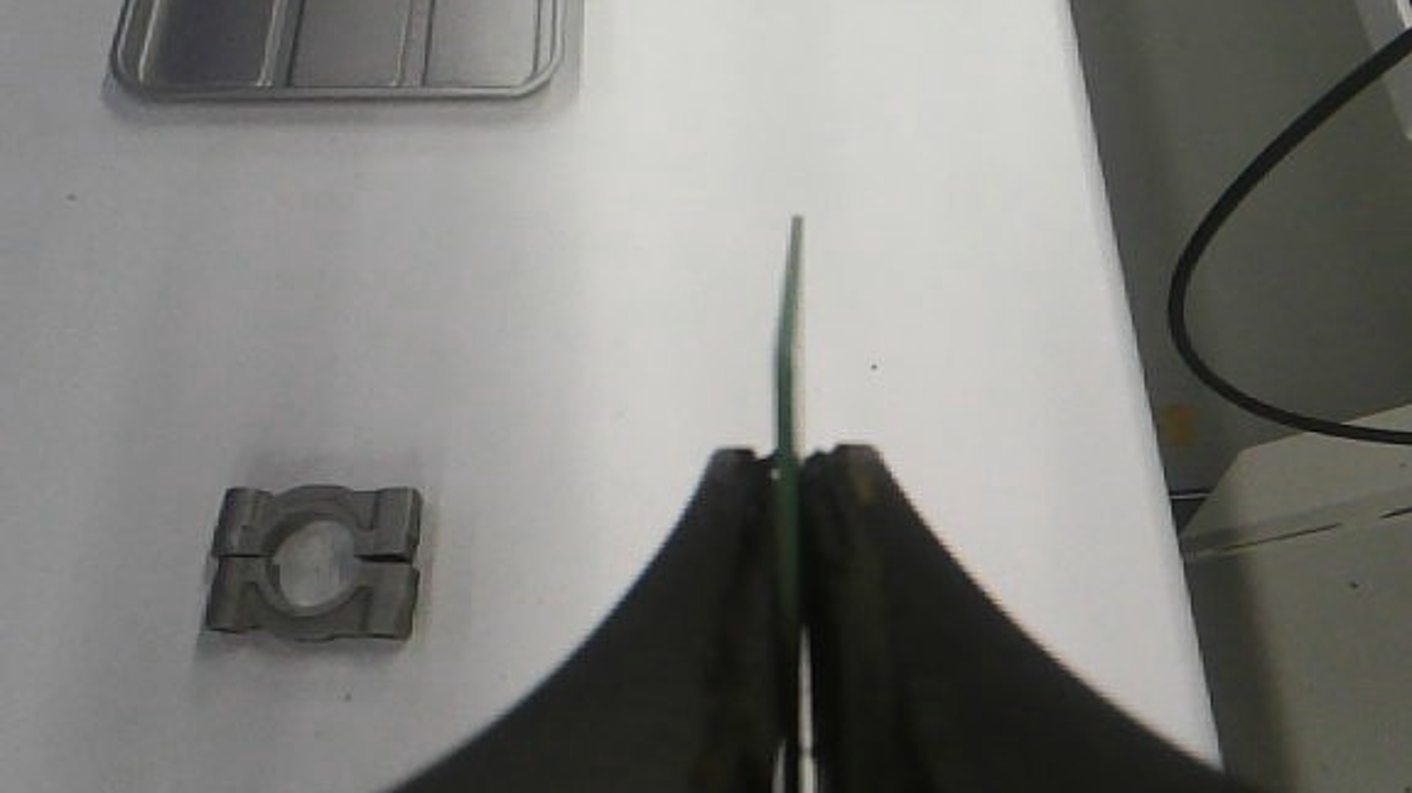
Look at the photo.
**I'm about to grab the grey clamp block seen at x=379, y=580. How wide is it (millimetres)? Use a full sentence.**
To fit around the grey clamp block seen at x=379, y=580, the fingers should spread 51 mm.

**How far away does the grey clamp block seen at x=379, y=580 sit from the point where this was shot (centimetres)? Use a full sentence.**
Relative to the camera, the grey clamp block seen at x=379, y=580 sits at a depth of 31.9 cm.

